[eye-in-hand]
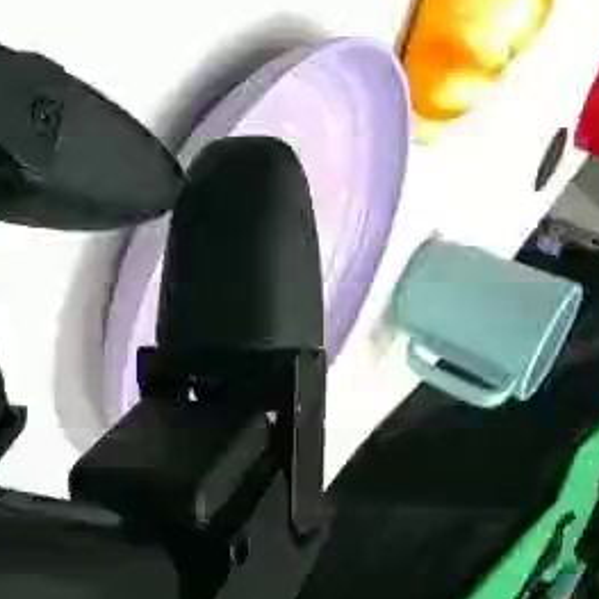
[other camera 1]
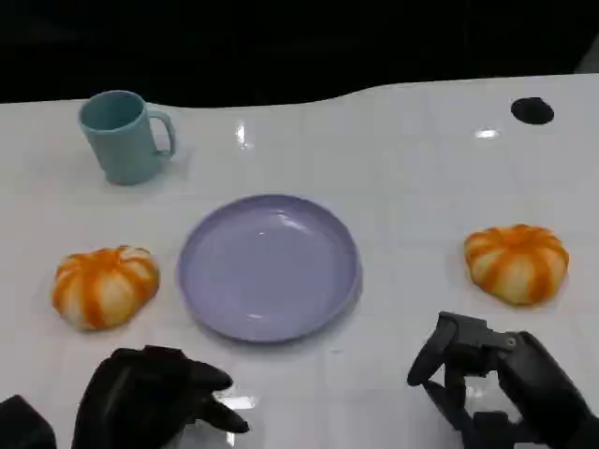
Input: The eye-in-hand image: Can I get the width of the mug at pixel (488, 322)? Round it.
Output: About 4 inches across.
